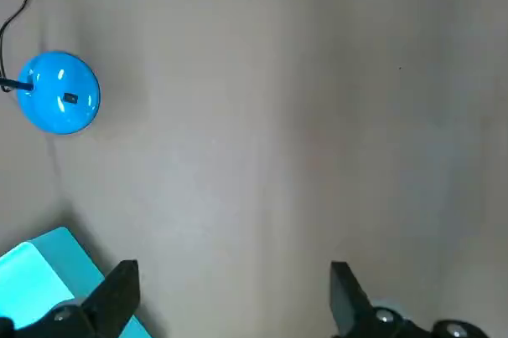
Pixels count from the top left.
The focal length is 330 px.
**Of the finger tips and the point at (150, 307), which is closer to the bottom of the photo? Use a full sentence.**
The point at (150, 307) is closer to the bottom edge than the finger tips.

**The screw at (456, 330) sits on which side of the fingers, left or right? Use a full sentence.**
To reach the screw at (456, 330), the hand has to go right.

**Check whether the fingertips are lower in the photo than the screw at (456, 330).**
No.

